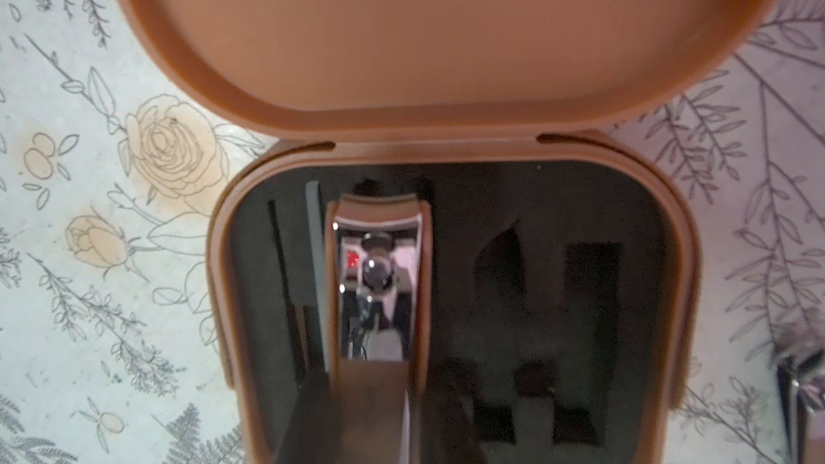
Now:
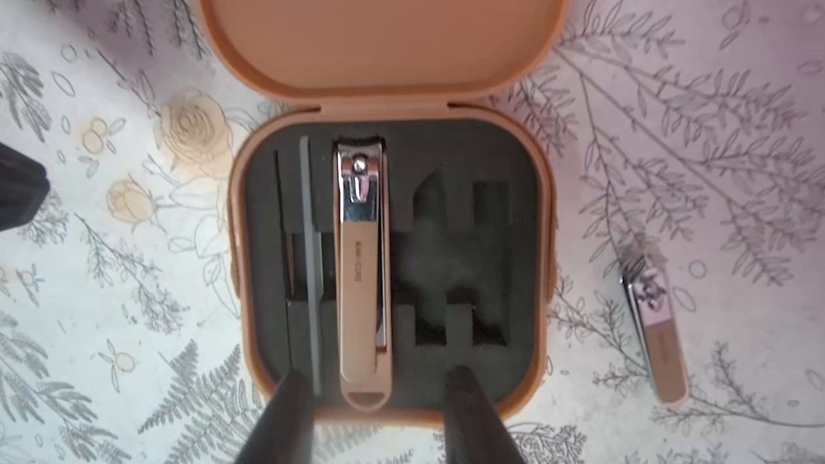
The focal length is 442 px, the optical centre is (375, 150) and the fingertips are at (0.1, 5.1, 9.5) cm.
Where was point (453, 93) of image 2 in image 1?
[548, 123]
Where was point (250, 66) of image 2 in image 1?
[228, 84]
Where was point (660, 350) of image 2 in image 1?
[822, 462]
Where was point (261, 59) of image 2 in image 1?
[243, 75]
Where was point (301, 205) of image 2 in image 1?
[312, 271]
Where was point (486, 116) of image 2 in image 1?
[596, 155]
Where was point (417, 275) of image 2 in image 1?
[474, 351]
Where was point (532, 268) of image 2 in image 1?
[650, 363]
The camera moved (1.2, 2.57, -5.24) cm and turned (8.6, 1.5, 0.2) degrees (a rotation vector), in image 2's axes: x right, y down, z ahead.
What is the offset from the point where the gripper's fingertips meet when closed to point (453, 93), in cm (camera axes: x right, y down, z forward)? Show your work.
Match in image 1: (548, 123)
Lens distortion: small
With the camera's turn undone = (548, 123) rotated by (-8.6, -1.5, -0.2) degrees = (535, 189)
Disparity in y = 189 − 93 = 96 px
Pixels from centre = 189 − 150 = 39 px
Depth = (focal length × move down − pixels from centre × move ahead) / disparity = (442 × 2.57 − 39 × (-5.24)) / 96 = (1135.94 − (-204.36)) / 96 = 1340.3 / 96 = 14.0 cm
Right of the camera = (x − centre x) × depth / focal length = (453 − 375) × 14.0 / 442 = 2.5 cm
Down from the camera = (y − centre y) × depth / focal length = (93 − 150) × 14.0 / 442 = -1.8 cm
From the fingertips = (right, down, depth) − fingertips = (2.5, -1.8, 14.0) − (0.1, 5.1, 9.5) = (2.4, -6.9, 4.5) cm
Between the fingers? no
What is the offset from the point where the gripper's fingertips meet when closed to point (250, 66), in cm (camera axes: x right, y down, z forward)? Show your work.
Match in image 1: (228, 84)
Lens distortion: small
With the camera's turn undone = (228, 84) rotated by (-8.6, -1.5, -0.2) degrees = (217, 151)
Disparity in y = 151 − 66 = 85 px
Pixels from centre = 151 − 150 = 1 px
Depth = (focal length × move down − pixels from centre × move ahead) / disparity = (442 × 2.57 − 1 × (-5.24)) / 85 = (1135.94 − (-5.24)) / 85 = 1141.18 / 85 = 13.4 cm
Right of the camera ≈ -3.8 cm
Down from the camera ≈ -2.4 cm
From the fingertips = (right, down, depth) − fingertips = (-3.8, -2.4, 13.4) − (0.1, 5.1, 9.5) = (-3.9, -7.5, 3.9) cm
Between the fingers? no
